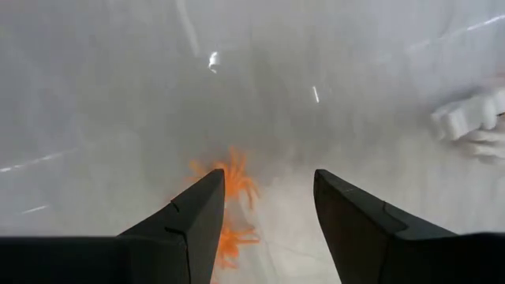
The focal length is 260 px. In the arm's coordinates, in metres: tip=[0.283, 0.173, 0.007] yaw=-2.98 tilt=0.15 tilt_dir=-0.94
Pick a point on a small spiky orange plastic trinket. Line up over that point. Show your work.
Small spiky orange plastic trinket: at (230, 189)
Going straight down, the gripper lands at: (274, 173)
Offset right in the picture ≈ -0.021 m
Offset up in the picture ≈ -0.008 m
Picture right, in the arm's axes = (cos(yaw), sin(yaw)) = (cos(-2.98), sin(-2.98)) = (-0.987, -0.161)
Picture up, in the arm's axes = (-sin(yaw), cos(yaw)) = (0.161, -0.987)
Move = offset right × picture right + offset up × picture up = -0.021 × (-0.987, -0.161) + (-0.008) × (0.161, -0.987) = (0.019, 0.011) m
New position = tip + move = (0.283, 0.173) + (0.019, 0.011) = (0.302, 0.184) m
Length of the move = √(0.019² + 0.011²) = 0.022 m
Lined up before moving (within 0.02 m)? 0.022 ≥ 0.02, so no
